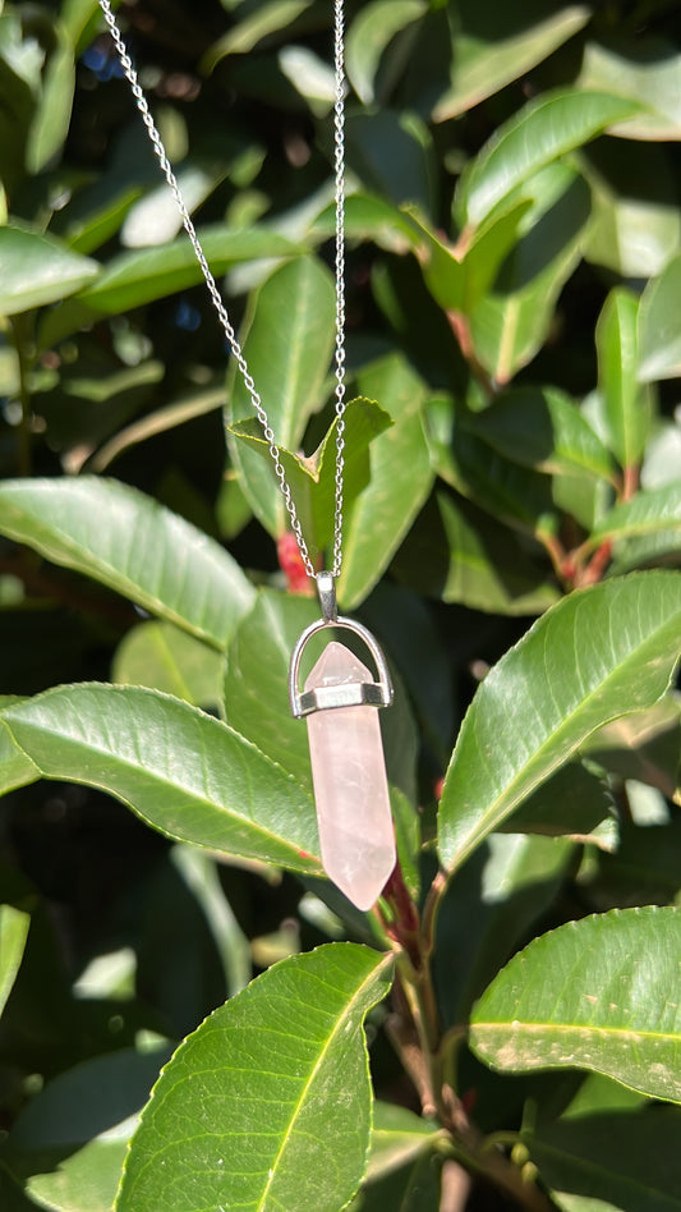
Which one is less deep in the scene, the pendant or the green leaf at column 284, row 372? Reply in plain English.
Between the pendant and the green leaf at column 284, row 372, the one more in the foreground is the pendant.
If you stretched a string from the pendant at column 348, row 754 straight to the green leaf at column 284, row 372, how long would it be? In centimetres, please. Reply in plain English.
The distance from the pendant at column 348, row 754 to the green leaf at column 284, row 372 is 8.2 cm.
Check the length of the pendant. In centimetres, please. Reply in plain English.
The longest side of the pendant is approximately 4.3 cm.
Please report the distance between the lens and the sunlit leaf at column 534, row 145. In centimetres, please. Reply in plain English.
The camera sees the sunlit leaf at column 534, row 145 at a depth of 29.5 cm.
